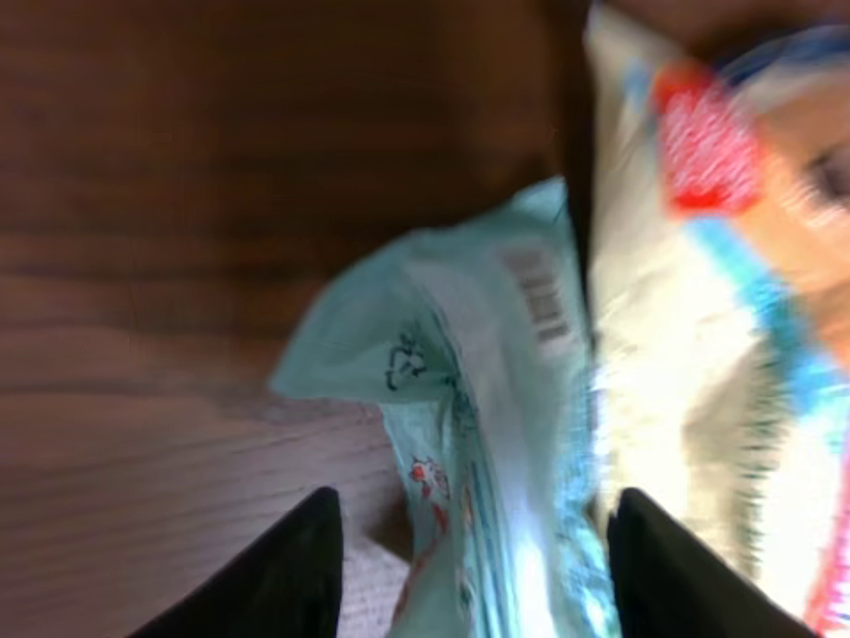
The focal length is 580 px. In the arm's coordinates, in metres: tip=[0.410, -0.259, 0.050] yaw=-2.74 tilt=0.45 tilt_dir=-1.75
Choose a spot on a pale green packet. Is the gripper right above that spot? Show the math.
Pale green packet: at (441, 335)
Where the gripper would land: (443, 484)
Offset right in the image: about 0.000 m
Offset up in the image: about 0.030 m
Image right, in the arm's axes = (cos(yaw), sin(yaw)) = (cos(-2.74), sin(-2.74)) = (-0.920, -0.391)
Image up, in the arm's axes = (-sin(yaw), cos(yaw)) = (0.391, -0.920)
Move = offset right * image right + offset up * image up = 0.000 * (-0.920, -0.391) + 0.030 * (0.391, -0.920) = (0.012, -0.028) m
Target = tip + move = (0.410, -0.259) + (0.012, -0.028) = (0.422, -0.287) m
Distance to move = sqrt(0.012^2 + (-0.028)^2) = 0.030 m
Lined up (within 0.02 m)? 0.030 >= 0.02, so no
